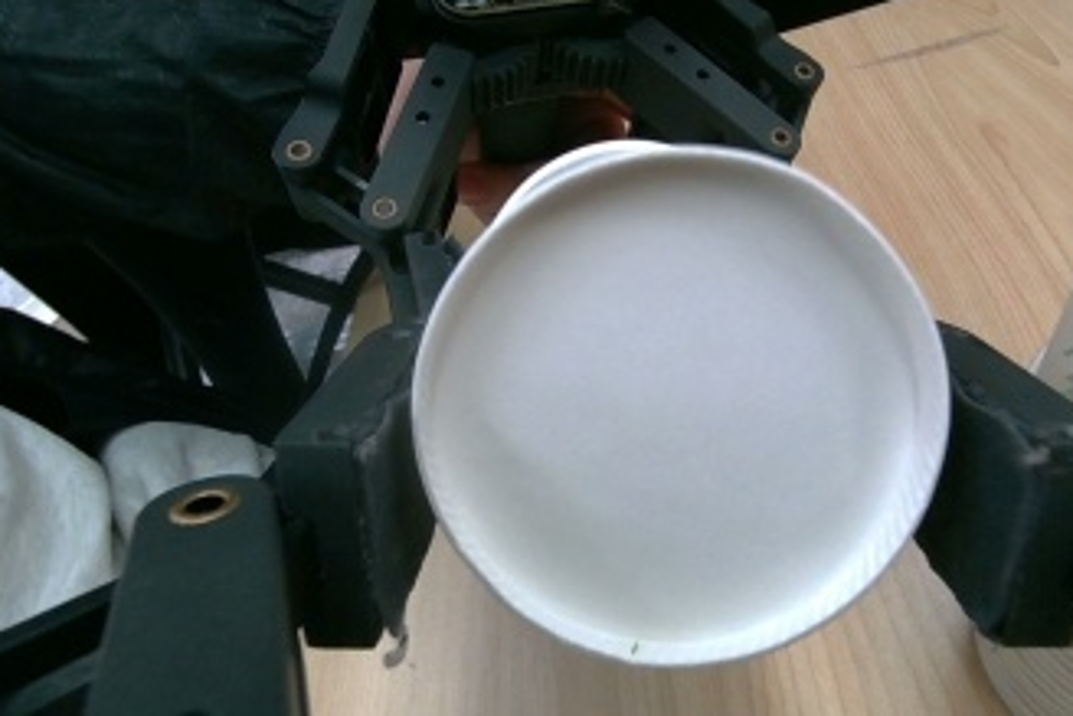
(1) Let's figure out how wide the white paper cup at (678, 380) is. [inches]
Solution: To fit around the white paper cup at (678, 380), the fingers should spread 2.0 inches.
(2) For this image, determine the depth of the white paper cup at (678, 380). [inches]
Solution: Seen from the camera, the white paper cup at (678, 380) lies at a depth of 2.8 inches.
